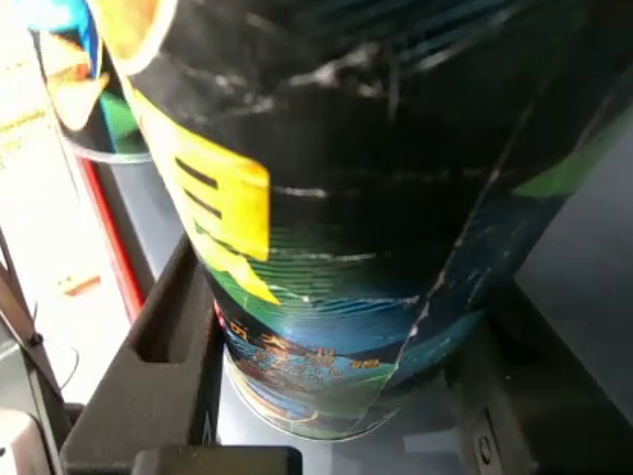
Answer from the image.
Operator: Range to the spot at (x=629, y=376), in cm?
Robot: around 18.6cm
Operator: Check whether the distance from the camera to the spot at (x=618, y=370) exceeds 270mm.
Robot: no
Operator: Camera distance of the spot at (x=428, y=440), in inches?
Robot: around 7.0in
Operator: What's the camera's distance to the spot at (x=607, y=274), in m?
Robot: around 0.203m
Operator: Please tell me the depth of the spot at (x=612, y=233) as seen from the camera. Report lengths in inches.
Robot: around 8.3in
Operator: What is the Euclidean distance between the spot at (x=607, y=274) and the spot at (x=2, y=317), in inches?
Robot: around 13.3in
